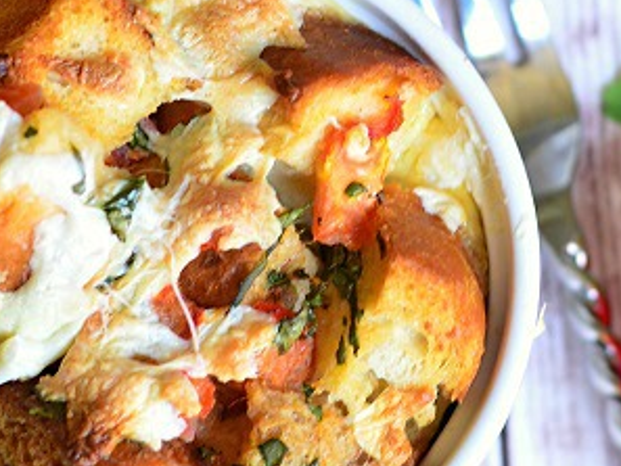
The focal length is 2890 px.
1. How far does the bread pudding near (174, 260) sit from the diced tomato piece near (348, 184)? Use centimeters. Leave out the unit.
2.7
2. The bread pudding near (174, 260) is how far from the camera? Use centimeters. Leave out the unit.
39.2
3. What depth would a depth sensor at the camera report for the diced tomato piece near (348, 184)? Use centimeters. Leave out the unit.
40.2
4. Given 20 cm, is the white ramekin near (444, 450) nearer the camera than that? Reply YES or NO.
NO
5. How far into the scene is the surface at (11, 249), counting from the camera? Use centimeters. Leave out the unit.
38.6
6. distance the white ramekin near (444, 450) and the surface at (500, 205)
Use centimeters. Leave out the unit.
3.6
